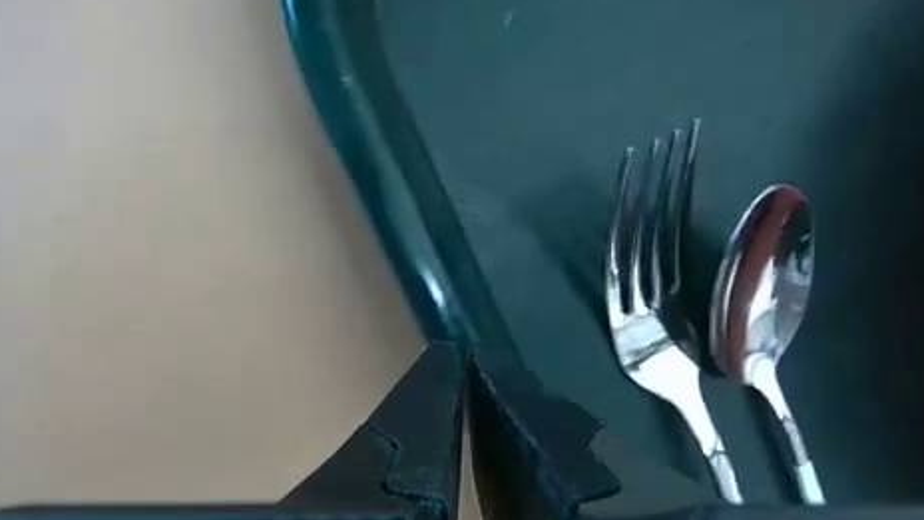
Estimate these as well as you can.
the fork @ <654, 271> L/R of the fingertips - Right.
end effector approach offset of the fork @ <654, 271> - 5.6 centimetres.
